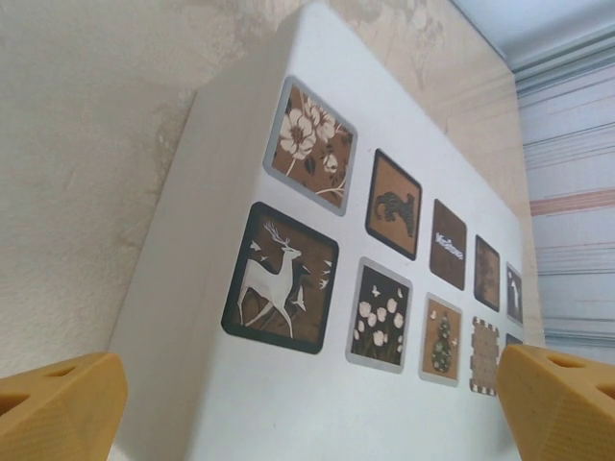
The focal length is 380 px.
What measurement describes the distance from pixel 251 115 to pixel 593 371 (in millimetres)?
117

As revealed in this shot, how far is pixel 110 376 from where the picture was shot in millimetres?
88

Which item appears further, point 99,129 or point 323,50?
point 99,129

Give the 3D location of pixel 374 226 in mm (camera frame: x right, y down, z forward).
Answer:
(28, -1, 150)

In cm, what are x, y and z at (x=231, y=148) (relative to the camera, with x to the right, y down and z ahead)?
(-2.6, -2.8, 13.3)

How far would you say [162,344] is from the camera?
0.383ft

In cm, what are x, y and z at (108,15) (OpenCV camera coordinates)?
(-9.0, -9.8, 17.1)

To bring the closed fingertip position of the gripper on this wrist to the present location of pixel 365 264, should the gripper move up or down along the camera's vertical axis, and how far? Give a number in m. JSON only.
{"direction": "up", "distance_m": 0.020}

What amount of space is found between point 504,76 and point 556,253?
1.024ft

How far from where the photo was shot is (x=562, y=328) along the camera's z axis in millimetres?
623

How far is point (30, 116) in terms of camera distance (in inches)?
5.73

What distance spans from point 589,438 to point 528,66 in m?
0.796

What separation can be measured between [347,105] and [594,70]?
700 mm

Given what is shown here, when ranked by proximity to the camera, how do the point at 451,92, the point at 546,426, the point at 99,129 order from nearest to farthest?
the point at 546,426, the point at 99,129, the point at 451,92

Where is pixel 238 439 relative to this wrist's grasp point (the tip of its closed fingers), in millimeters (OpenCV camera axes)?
(-18, 21, 4)

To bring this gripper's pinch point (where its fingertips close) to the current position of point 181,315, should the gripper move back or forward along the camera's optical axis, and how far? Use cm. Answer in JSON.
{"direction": "forward", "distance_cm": 2.1}

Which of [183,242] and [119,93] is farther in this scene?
[119,93]

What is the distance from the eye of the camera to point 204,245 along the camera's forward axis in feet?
0.398

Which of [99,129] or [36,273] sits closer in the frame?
[36,273]

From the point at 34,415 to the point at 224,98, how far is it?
13.1 centimetres

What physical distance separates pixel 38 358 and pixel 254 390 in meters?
0.092

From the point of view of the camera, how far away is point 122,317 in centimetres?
15.5

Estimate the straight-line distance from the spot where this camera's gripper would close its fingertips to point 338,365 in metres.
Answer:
0.037

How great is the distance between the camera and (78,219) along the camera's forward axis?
0.501ft

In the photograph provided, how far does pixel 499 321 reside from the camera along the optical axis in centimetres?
23.0

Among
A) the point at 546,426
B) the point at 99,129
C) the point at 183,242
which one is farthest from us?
the point at 99,129

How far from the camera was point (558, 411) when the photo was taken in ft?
0.236
